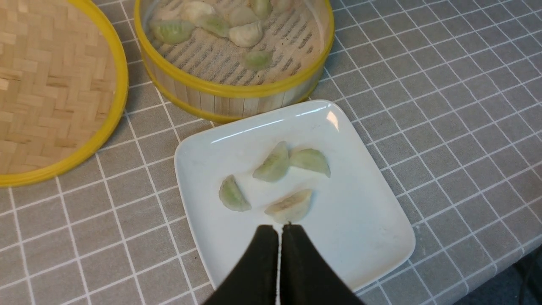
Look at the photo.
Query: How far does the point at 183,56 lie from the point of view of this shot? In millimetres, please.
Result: 505 millimetres
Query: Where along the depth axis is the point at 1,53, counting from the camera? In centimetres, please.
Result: 46.4 centimetres
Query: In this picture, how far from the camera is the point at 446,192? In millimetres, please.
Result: 497 millimetres
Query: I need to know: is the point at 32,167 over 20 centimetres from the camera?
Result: yes
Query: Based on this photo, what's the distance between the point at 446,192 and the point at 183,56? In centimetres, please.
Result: 38.6 centimetres
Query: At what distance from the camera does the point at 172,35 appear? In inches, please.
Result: 19.7 inches
